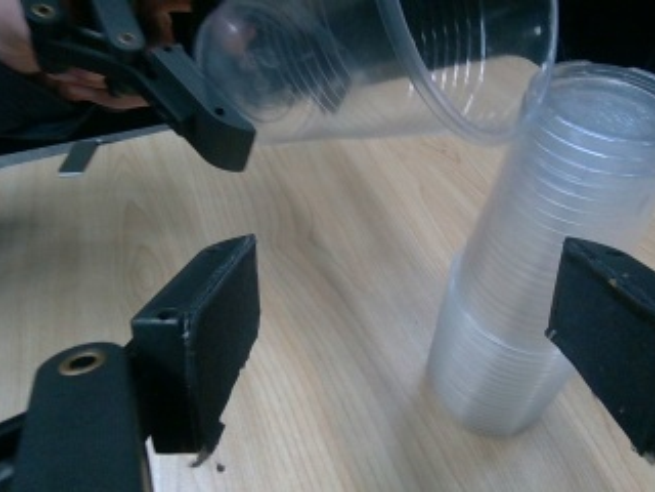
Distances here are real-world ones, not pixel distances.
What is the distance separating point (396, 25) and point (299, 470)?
0.729ft

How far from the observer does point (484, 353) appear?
0.188 m

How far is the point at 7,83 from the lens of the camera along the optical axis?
204 millimetres

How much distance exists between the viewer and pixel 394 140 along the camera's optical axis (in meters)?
0.431

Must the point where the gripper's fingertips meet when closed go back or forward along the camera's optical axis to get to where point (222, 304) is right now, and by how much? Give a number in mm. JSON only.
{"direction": "back", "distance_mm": 35}

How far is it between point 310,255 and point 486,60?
22.7 centimetres

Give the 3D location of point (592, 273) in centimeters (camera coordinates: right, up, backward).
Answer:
(5.1, -0.5, -8.2)

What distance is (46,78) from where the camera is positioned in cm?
20.8

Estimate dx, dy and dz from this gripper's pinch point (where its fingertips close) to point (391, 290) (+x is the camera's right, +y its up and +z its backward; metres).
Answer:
(0.028, -0.024, -0.199)

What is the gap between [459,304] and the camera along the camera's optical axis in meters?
0.193

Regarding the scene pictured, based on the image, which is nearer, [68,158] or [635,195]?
[635,195]

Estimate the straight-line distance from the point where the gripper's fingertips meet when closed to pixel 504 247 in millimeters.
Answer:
67

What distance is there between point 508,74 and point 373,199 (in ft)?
0.834

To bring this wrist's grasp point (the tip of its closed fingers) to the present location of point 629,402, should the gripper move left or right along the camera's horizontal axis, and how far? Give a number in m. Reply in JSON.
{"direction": "right", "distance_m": 0.034}

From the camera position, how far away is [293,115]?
12.5 centimetres

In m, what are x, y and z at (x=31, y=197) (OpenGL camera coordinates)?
(-0.247, 0.041, -0.392)

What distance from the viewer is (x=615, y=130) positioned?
0.117m

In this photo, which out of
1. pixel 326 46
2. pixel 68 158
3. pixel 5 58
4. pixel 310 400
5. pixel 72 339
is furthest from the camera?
pixel 68 158

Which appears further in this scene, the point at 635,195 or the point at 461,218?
the point at 461,218

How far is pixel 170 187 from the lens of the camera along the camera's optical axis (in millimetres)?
395

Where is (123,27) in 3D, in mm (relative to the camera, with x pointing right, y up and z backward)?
(-62, 67, -141)

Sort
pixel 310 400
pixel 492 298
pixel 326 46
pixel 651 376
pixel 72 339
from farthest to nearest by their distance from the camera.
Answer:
1. pixel 72 339
2. pixel 310 400
3. pixel 492 298
4. pixel 326 46
5. pixel 651 376

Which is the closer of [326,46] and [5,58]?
[326,46]

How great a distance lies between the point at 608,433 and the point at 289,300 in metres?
0.208

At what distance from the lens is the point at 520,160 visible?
0.460 ft

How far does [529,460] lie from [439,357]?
0.242 feet

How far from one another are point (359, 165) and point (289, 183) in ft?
0.218
